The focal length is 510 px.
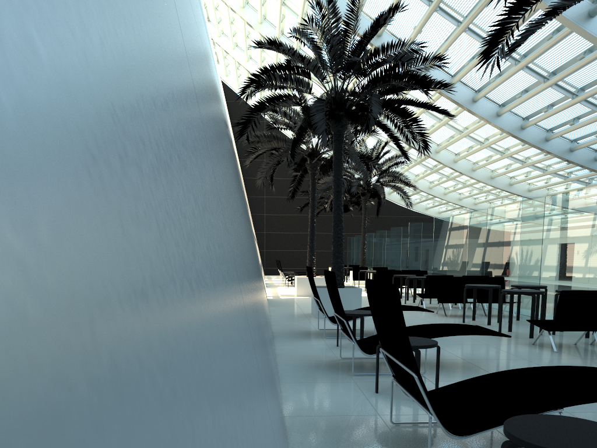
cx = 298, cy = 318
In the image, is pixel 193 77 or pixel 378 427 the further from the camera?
pixel 378 427

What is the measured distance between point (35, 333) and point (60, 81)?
8.4 inches

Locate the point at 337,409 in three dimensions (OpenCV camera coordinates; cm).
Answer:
(34, 79, 441)

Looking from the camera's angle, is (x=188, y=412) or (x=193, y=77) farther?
(x=193, y=77)

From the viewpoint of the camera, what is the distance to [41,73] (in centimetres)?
32

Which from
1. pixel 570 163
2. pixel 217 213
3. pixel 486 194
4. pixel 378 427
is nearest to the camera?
pixel 217 213

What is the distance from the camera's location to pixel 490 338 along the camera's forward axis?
8.38 metres

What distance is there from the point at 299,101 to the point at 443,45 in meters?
6.98

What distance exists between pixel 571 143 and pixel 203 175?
64.3ft

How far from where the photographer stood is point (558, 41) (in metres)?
12.2

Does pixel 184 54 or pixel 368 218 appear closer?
pixel 184 54

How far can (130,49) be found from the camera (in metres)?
0.67

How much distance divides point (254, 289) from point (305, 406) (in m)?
1.22

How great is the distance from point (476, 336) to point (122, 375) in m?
8.78

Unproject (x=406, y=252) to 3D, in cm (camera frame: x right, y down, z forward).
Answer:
(458, -281, 2153)

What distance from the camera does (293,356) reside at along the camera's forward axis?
22.0ft

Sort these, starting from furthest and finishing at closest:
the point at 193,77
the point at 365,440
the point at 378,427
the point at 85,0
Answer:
1. the point at 378,427
2. the point at 365,440
3. the point at 193,77
4. the point at 85,0

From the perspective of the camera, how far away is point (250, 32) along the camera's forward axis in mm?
24886

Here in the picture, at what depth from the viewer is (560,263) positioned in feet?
34.2

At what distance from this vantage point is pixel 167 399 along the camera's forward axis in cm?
45

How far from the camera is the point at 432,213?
3567cm

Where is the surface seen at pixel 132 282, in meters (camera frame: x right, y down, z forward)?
(-0.14, -0.03, 0.42)

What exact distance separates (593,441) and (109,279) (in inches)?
95.6
